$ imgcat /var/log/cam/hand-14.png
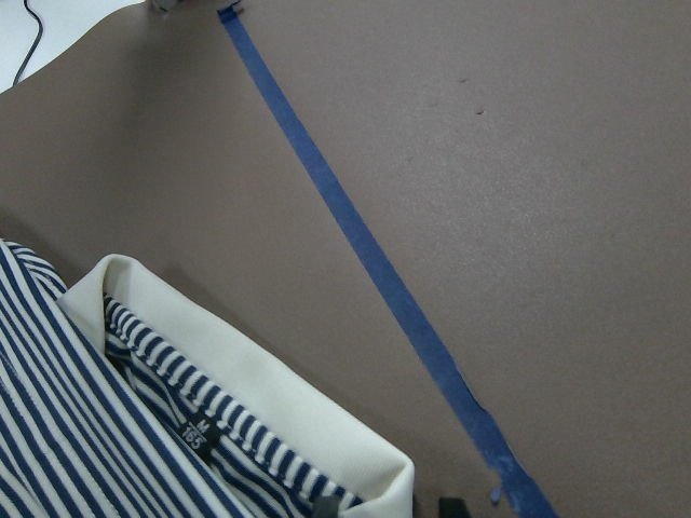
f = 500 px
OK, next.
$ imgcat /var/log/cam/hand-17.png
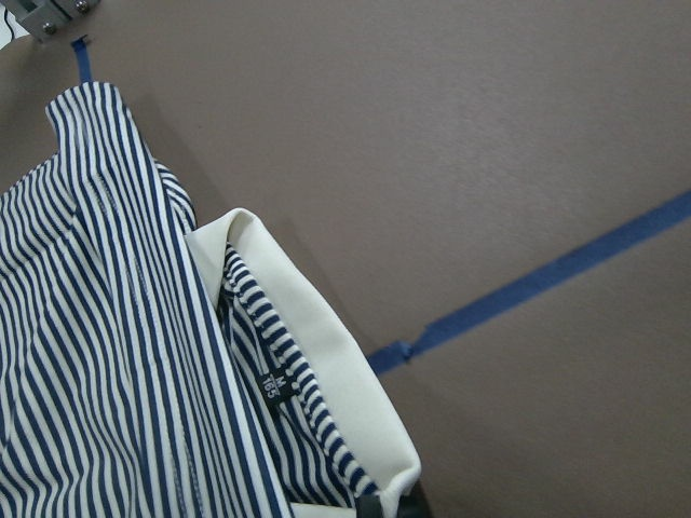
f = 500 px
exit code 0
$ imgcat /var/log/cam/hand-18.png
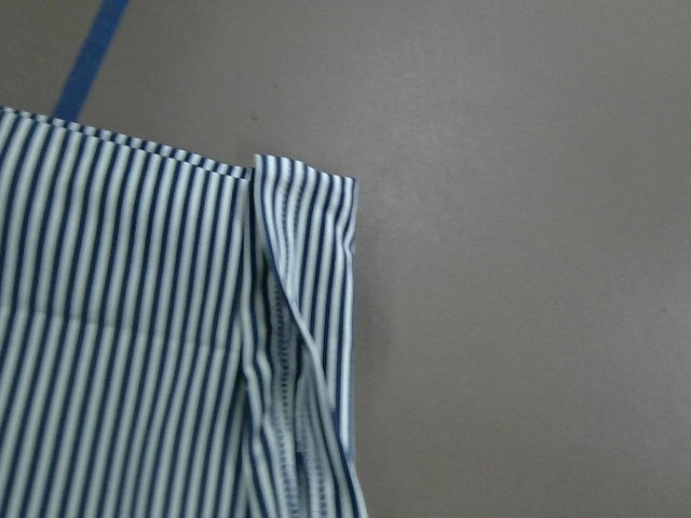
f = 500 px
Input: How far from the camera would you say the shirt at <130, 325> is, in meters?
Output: 0.196 metres.
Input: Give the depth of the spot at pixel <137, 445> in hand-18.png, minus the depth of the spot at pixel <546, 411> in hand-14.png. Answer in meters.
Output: 0.026 metres.
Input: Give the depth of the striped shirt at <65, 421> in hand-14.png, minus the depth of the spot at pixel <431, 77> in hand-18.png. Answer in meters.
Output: -0.084 metres.
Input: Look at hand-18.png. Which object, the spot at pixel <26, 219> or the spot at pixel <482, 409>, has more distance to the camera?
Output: The spot at pixel <482, 409>.
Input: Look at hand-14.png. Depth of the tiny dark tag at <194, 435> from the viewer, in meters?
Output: 0.182 metres.
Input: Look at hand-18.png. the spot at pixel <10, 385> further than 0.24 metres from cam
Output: No.
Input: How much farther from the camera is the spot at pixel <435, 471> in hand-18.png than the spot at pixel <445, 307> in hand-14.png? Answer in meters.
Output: 0.039 metres.
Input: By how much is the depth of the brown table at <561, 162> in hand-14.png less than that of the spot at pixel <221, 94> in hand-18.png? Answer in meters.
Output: 0.034 metres.
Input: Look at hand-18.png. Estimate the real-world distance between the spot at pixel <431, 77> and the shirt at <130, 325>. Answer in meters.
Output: 0.198 metres.
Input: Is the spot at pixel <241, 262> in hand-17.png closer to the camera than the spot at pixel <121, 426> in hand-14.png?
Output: No.
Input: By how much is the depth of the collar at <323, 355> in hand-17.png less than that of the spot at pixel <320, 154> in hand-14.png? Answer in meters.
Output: 0.047 metres.
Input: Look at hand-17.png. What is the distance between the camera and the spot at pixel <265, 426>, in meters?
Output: 0.195 metres.
